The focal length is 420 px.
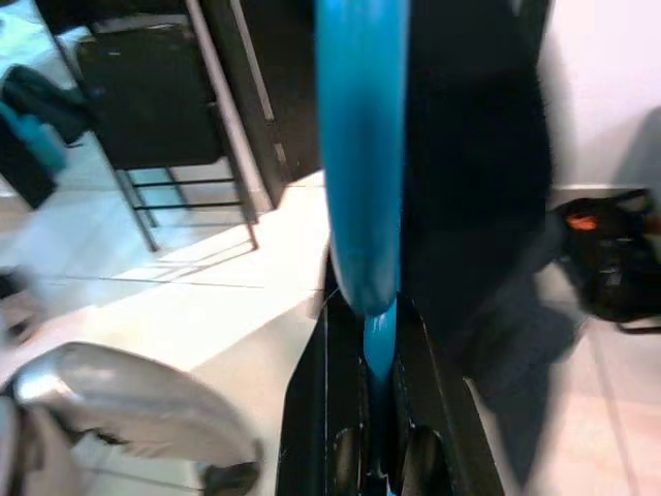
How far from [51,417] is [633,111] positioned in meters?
1.130

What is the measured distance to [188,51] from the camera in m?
1.116

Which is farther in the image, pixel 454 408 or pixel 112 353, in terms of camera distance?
pixel 112 353

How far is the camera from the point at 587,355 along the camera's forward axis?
0.855m

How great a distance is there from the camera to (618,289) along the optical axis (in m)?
0.837

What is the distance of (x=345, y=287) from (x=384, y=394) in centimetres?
2.0

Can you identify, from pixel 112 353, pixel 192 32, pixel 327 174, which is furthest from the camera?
pixel 192 32

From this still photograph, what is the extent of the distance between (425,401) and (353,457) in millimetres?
14

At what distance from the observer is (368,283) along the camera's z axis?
0.218ft

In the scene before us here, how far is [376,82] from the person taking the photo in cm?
5.5

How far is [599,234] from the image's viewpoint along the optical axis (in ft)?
2.942

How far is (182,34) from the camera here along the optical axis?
43.68 inches

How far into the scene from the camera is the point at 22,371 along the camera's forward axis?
40.4 cm

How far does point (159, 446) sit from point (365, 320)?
1.658 feet

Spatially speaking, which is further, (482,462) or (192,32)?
(192,32)

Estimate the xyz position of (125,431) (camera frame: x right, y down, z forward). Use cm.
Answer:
(-21.6, 20.1, 44.1)

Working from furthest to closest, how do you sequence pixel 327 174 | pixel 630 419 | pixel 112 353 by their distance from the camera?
pixel 630 419 > pixel 112 353 > pixel 327 174

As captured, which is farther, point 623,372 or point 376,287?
point 623,372

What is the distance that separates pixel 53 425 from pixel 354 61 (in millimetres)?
456

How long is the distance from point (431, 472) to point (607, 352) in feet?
3.209

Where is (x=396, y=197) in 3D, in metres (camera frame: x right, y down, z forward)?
(0.010, -0.006, 0.061)

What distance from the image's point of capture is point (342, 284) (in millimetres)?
69

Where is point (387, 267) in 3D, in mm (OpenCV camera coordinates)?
(9, 4, 66)
